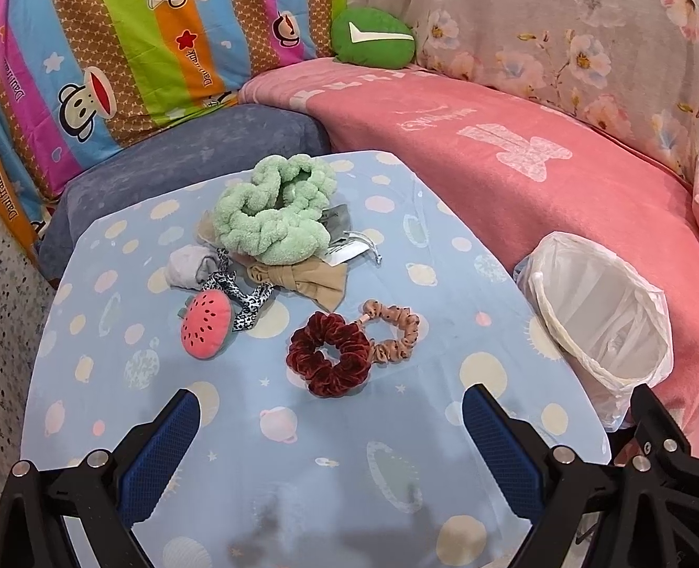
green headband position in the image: x=270, y=210
